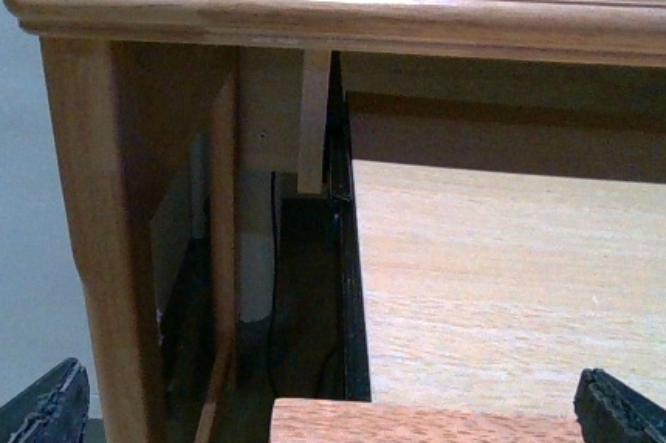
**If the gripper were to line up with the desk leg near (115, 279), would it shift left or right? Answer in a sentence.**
The side of the gripper that the desk leg near (115, 279) is on is the left.

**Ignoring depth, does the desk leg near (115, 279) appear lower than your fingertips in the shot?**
No.

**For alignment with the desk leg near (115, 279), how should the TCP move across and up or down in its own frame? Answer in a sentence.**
Move the gripper 4.2 in to the left and 5.2 in down.

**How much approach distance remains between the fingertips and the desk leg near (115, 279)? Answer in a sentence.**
The approach depth from the fingertips to the desk leg near (115, 279) is about 9.7 in.

